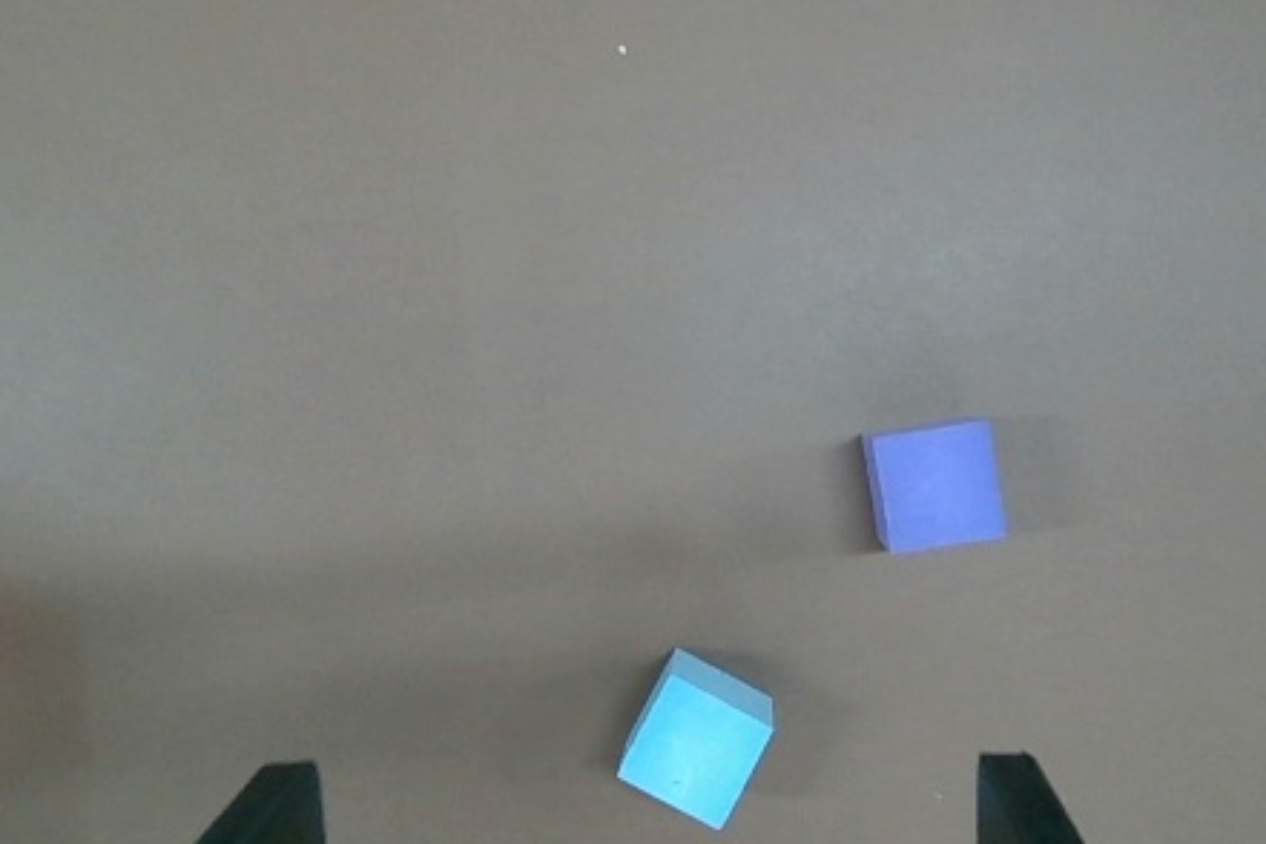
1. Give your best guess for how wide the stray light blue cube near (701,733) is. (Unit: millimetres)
61 millimeters
